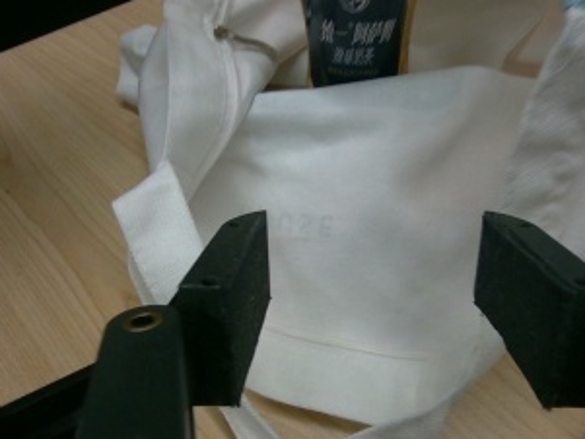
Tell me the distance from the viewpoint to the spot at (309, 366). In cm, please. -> 17.0 centimetres
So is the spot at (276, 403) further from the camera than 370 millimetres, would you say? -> Nope
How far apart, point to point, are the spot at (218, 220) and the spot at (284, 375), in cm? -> 8.1 centimetres
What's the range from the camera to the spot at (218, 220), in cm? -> 21.1 centimetres
